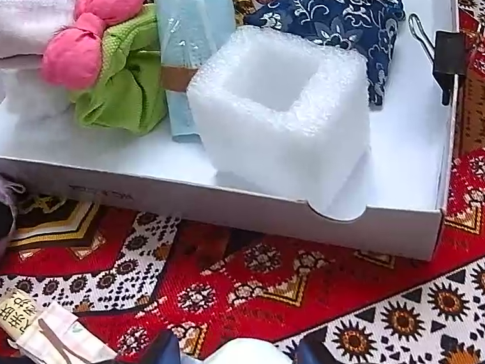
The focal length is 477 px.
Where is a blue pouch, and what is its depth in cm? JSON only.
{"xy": [339, 8], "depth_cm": 21.4}
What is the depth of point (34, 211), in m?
0.243
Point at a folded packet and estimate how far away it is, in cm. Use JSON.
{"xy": [45, 333], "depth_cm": 18.7}
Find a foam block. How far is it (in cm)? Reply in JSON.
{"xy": [281, 110], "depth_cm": 16.4}
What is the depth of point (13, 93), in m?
0.269
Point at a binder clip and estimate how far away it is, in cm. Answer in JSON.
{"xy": [447, 58], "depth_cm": 18.8}
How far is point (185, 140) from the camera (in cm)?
24.1
